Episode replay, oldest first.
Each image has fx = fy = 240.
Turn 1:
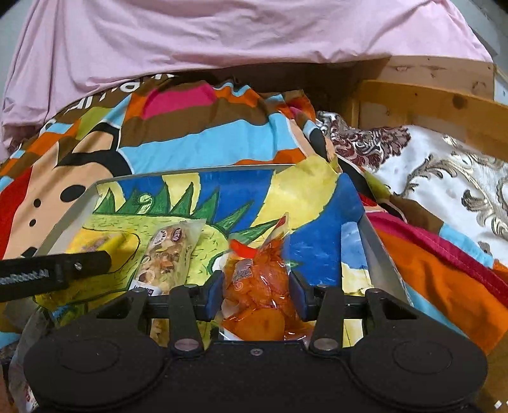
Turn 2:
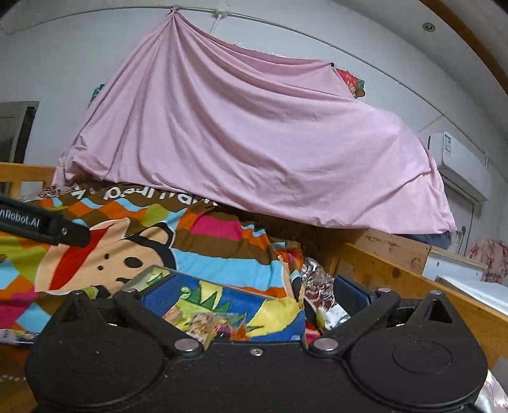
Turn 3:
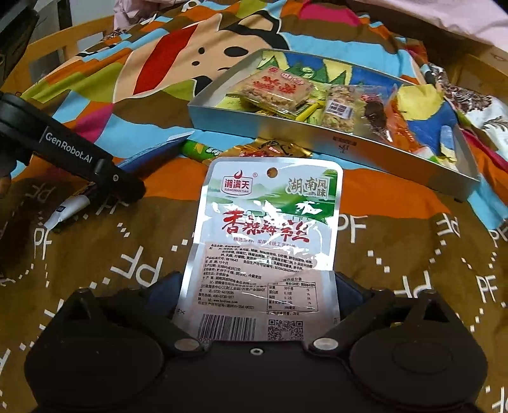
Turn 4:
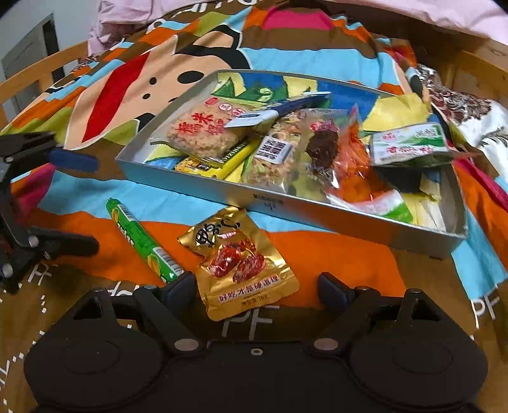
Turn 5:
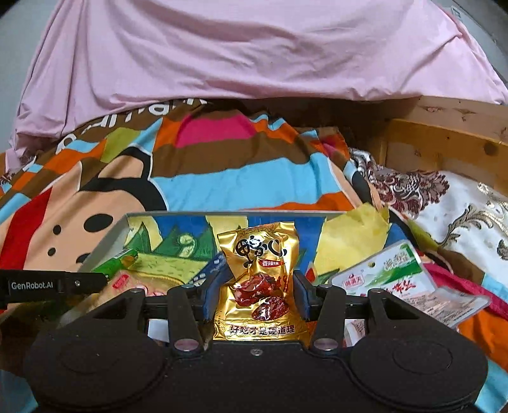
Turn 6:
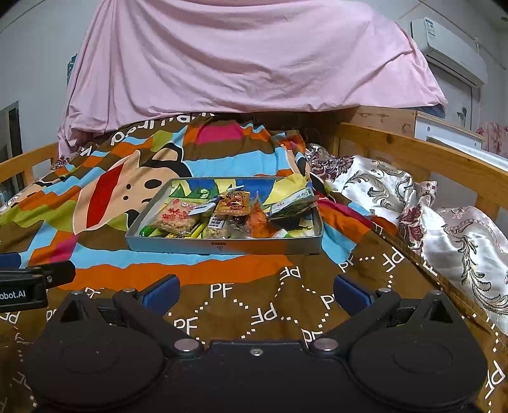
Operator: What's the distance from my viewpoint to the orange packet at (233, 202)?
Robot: 44.5cm.
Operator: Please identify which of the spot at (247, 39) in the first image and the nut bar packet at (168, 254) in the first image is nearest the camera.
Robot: Should be the nut bar packet at (168, 254) in the first image.
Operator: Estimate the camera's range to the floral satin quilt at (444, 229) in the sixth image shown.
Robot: The depth is 25.3cm.
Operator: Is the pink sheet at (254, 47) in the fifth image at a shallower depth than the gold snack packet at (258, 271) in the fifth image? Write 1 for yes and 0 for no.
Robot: 0
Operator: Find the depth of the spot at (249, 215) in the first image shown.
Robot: Close to 26.8cm.
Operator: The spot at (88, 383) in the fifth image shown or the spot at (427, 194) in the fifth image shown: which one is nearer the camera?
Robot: It's the spot at (88, 383) in the fifth image shown.
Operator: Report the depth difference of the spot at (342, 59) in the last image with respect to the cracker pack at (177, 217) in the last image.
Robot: The spot at (342, 59) in the last image is farther by 20.6cm.
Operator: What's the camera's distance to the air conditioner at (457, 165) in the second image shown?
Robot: That's 109.7cm.
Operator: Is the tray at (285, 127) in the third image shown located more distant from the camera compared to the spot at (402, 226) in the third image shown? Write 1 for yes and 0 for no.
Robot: 1
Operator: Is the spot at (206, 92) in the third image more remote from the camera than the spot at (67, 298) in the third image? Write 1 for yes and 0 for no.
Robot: 1
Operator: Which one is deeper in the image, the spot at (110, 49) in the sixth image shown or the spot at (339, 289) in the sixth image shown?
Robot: The spot at (110, 49) in the sixth image shown sits farther back.
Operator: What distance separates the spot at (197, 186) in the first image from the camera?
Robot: Close to 30.2cm.
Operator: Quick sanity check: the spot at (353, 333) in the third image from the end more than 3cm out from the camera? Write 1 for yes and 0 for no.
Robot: 1
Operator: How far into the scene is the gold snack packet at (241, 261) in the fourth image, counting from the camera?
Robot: It's 15.8cm away.
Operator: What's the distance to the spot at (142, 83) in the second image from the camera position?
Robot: I'd estimate 87.3cm.
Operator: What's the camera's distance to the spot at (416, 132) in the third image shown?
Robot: Depth: 26.8cm.
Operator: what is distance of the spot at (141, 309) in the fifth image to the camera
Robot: About 7.3cm from the camera.
